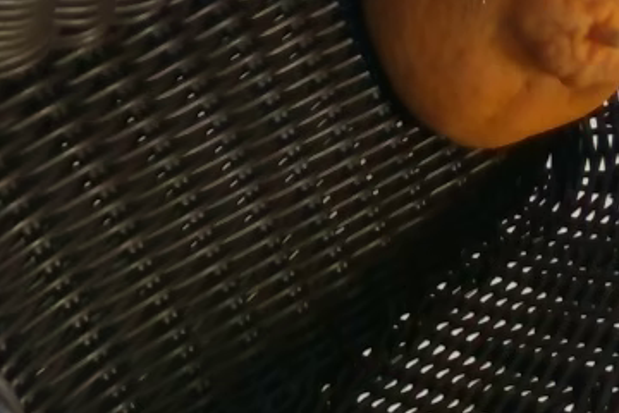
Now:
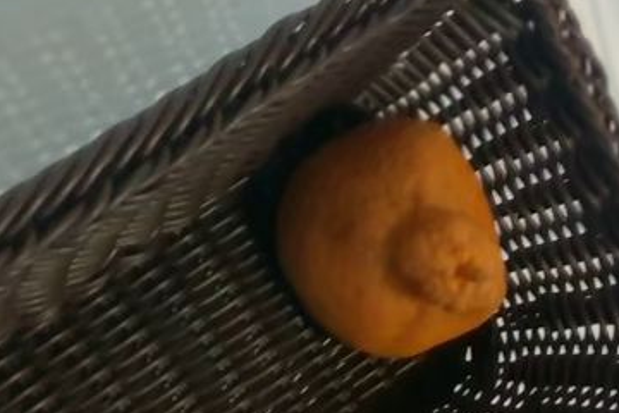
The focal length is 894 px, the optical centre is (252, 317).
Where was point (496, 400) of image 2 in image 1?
[576, 213]
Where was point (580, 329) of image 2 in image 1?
out of view
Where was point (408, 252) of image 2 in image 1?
[534, 2]
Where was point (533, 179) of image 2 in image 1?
out of view
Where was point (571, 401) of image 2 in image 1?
out of view
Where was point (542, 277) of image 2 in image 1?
out of view
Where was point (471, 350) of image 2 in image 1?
[553, 156]
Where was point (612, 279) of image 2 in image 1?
out of view
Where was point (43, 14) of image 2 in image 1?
out of view
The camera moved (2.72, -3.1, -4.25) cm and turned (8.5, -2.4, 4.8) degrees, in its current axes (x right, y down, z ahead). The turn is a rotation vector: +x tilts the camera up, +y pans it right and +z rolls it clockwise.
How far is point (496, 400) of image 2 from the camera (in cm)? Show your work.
In image 1: (576, 213)
Lens distortion: small
Without the rotation = (576, 213) rotated by (-8.5, 2.4, -4.8) degrees = (612, 317)
Parallax in x = 612 - 496 = 116 px
Pixels from centre = 612 - 252 = 360 px
Depth = (focal length * move right - pixels from centre * move ahead) / parallax = (894 * 2.72 - 360 * (-4.25)) / 116 = (2431.68 - (-1530)) / 116 = 3961.68 / 116 = 34.2 cm
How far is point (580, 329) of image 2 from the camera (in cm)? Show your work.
In image 1: out of view, so can't triangulate
Estimated depth: about 32.9 cm
